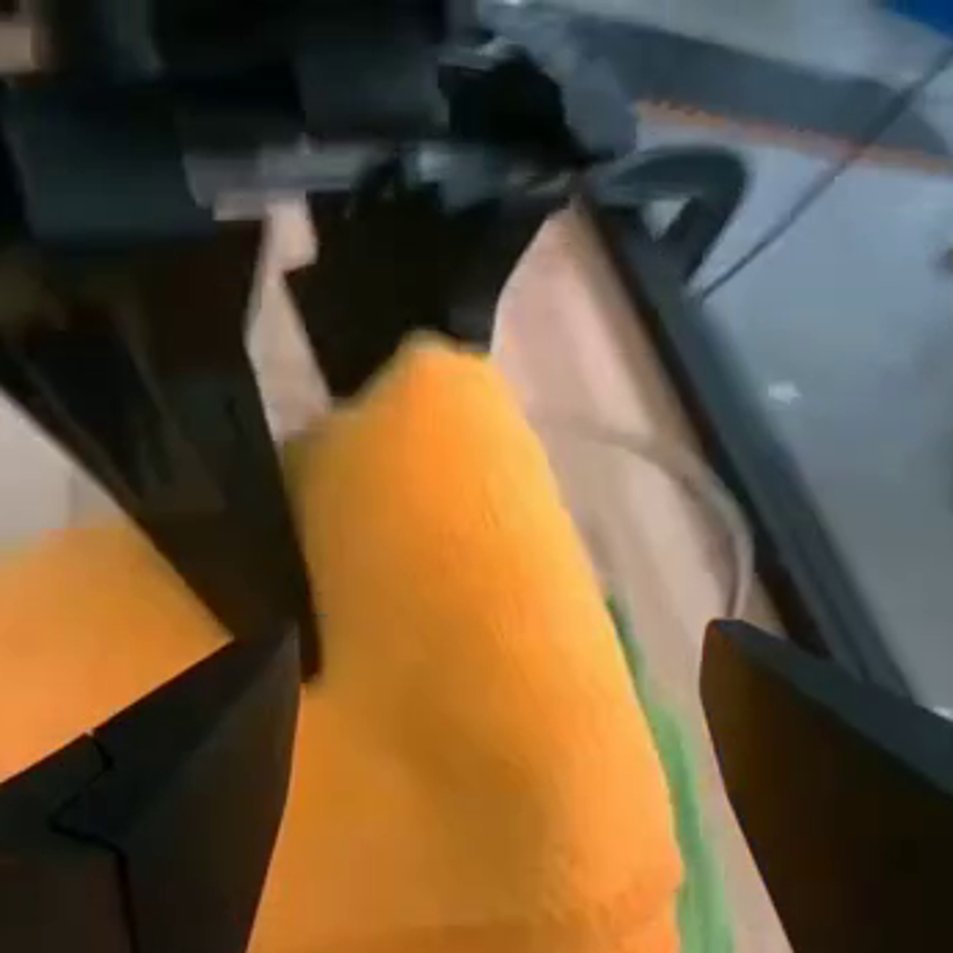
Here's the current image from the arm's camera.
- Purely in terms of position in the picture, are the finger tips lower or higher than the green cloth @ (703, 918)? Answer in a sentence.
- The finger tips are higher in the picture.
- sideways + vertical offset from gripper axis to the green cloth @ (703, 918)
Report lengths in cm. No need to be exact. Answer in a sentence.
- The move is 7 cm to the right and 16 cm down.
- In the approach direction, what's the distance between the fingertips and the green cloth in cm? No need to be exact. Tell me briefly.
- 11 cm along the approach axis.
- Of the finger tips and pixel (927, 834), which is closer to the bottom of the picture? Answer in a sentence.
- Pixel (927, 834) is nearer the bottom of the picture than the finger tips.
